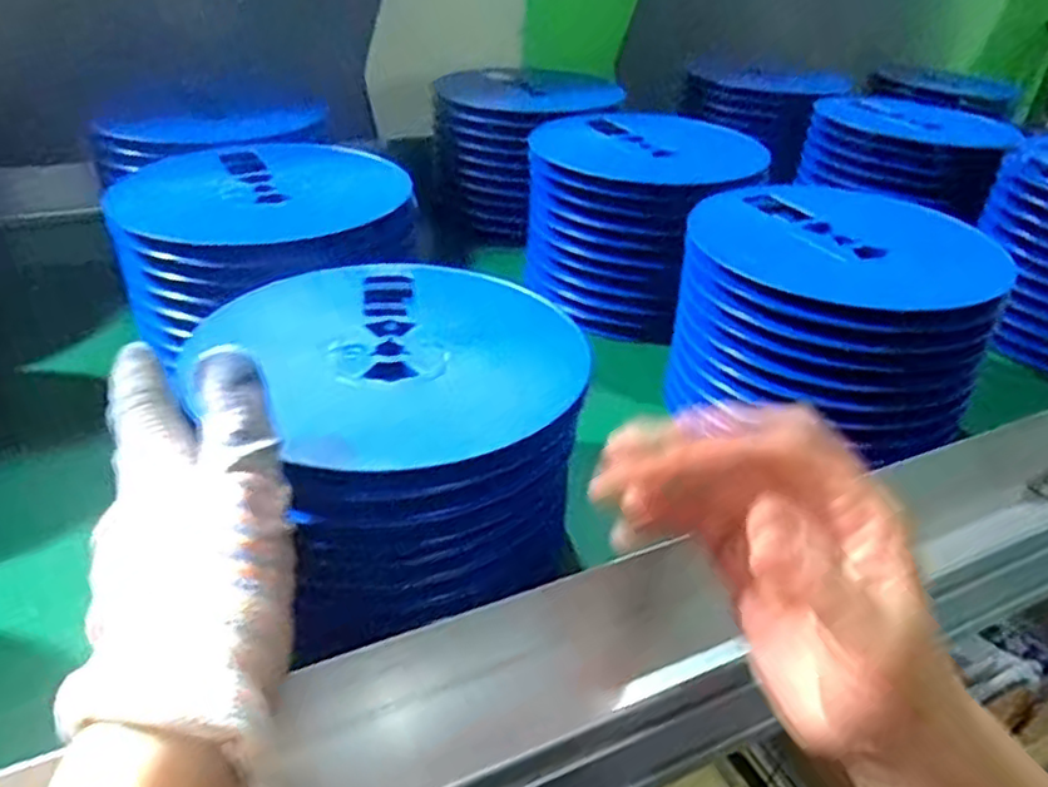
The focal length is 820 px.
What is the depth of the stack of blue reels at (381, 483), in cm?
38.2
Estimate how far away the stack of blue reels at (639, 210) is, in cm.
63.1
